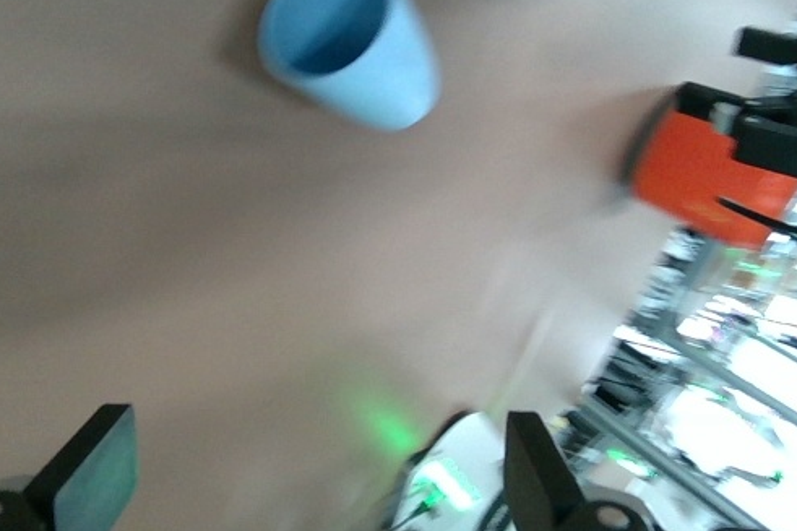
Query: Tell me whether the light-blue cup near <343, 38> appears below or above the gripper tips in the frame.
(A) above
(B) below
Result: A
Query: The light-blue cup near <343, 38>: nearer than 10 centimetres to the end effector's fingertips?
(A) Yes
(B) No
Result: B
